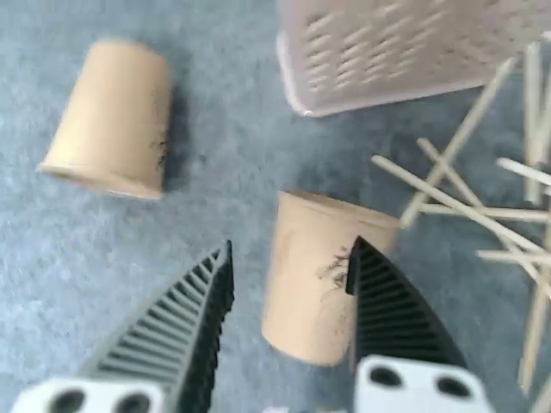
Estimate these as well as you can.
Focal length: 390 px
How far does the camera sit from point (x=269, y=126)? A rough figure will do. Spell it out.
Two hundred eighty-four millimetres.
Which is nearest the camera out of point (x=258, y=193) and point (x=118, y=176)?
Point (x=118, y=176).
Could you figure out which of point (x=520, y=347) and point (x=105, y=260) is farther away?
Point (x=105, y=260).
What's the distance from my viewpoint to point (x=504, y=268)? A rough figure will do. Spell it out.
Two hundred fifty-four millimetres.
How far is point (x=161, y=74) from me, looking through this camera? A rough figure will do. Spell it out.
Two hundred fifty-eight millimetres.
